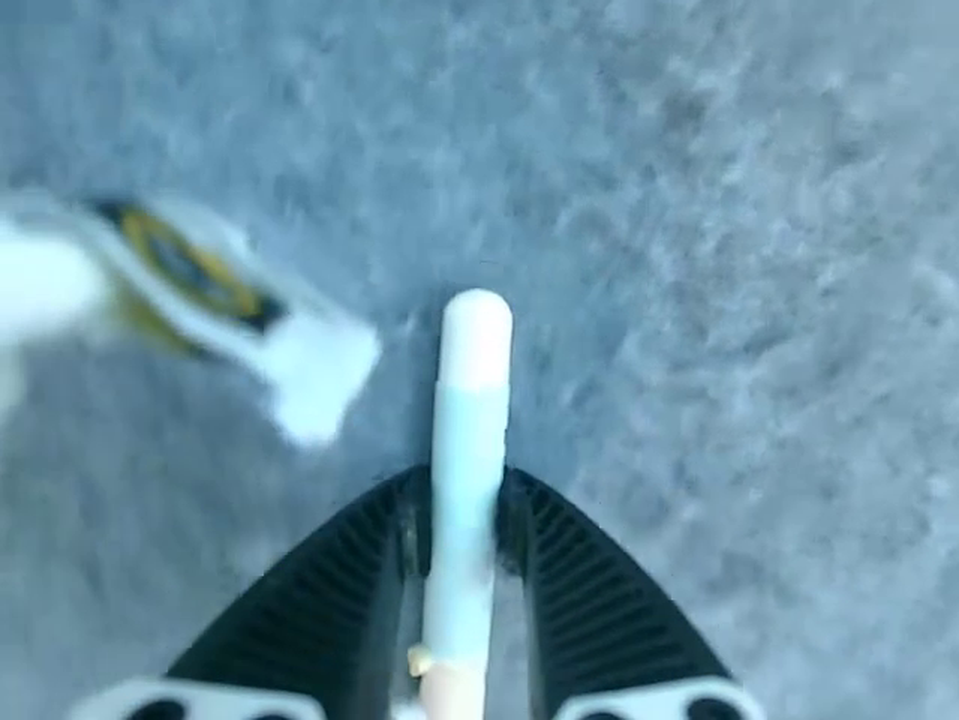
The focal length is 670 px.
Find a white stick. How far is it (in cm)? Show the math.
Position in the image: (471, 404)
Endpoints: (432, 502), (494, 507)
Size in the image = √((494 − 432)² + (507 − 502)²) = 62 px
Real size ≈ 1.0 cm
Depth = focal length × real size ÷ size in the image = 670 × 1.0 ÷ 62 = 10.8 cm
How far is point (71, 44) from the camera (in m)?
0.099
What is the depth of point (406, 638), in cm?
11.9
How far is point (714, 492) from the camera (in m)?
0.115
